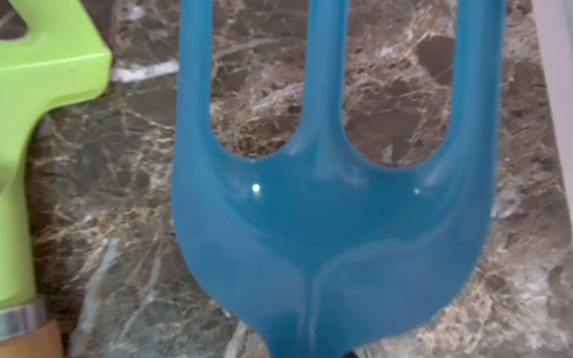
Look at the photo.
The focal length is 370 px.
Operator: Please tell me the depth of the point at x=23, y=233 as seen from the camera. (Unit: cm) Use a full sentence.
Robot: Along the camera's viewing axis, the point at x=23, y=233 is 11.8 cm out.
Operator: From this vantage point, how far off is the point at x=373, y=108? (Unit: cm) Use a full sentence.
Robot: From where the picture was taken, the point at x=373, y=108 is about 13.4 cm away.
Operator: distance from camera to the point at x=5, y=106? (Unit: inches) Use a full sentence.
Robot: The point at x=5, y=106 has a depth from the camera of 4.7 in.
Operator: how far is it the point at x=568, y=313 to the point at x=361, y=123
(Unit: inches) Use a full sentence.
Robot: The straight-line distance between the point at x=568, y=313 and the point at x=361, y=123 is 4.2 in.
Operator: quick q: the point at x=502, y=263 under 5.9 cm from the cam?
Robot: no
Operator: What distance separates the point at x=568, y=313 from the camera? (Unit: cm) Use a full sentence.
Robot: The point at x=568, y=313 sits 14.5 cm from the camera.
